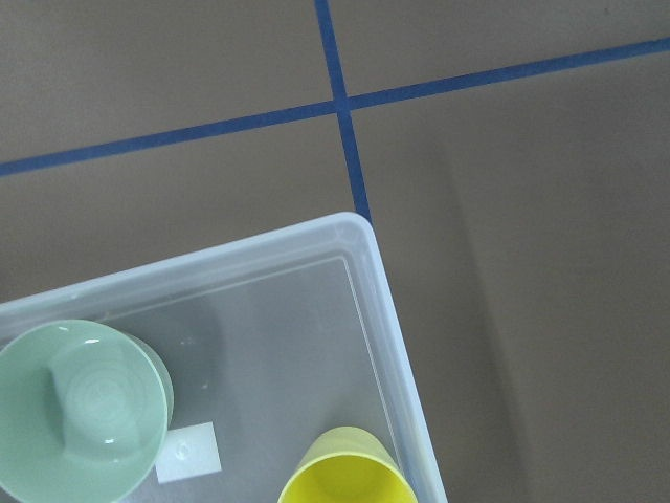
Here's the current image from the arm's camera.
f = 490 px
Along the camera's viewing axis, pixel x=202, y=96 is 0.356 meters out.
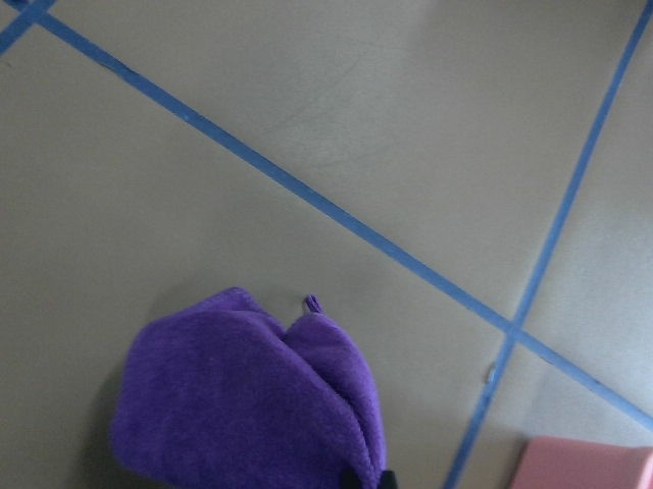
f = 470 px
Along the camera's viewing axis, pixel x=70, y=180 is 0.281 meters out.
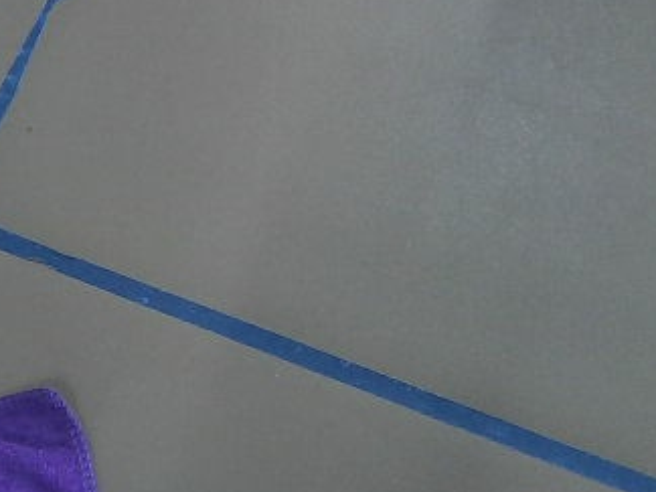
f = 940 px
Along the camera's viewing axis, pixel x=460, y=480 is 0.400 meters out.
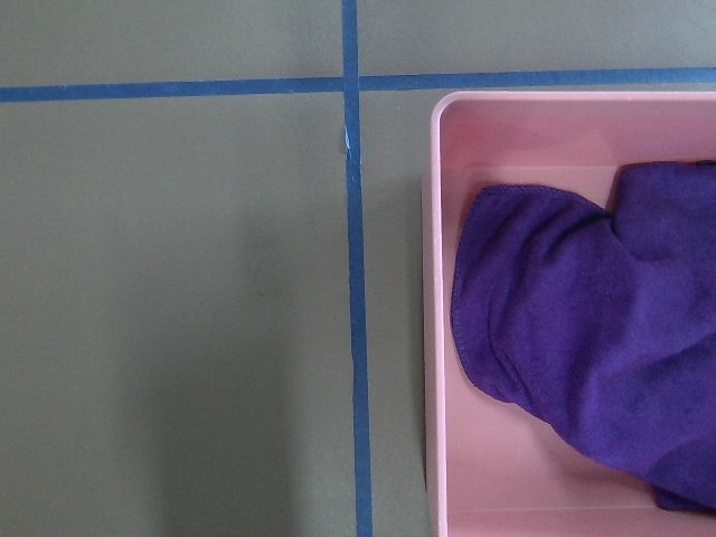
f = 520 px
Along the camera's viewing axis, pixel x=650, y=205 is 0.319 meters out.
